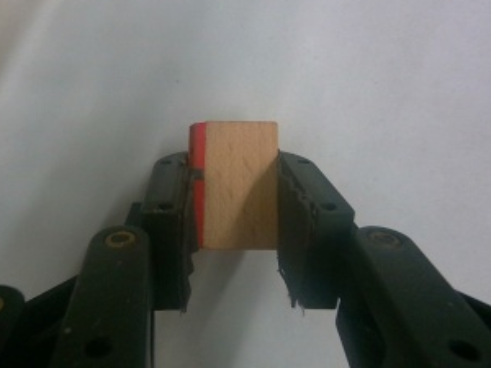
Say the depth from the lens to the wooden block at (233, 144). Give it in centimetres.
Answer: Roughly 8.7 cm.
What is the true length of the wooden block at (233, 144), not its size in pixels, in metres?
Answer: Probably 0.031 m.
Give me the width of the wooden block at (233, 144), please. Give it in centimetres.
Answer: Best guess: 2.0 cm.
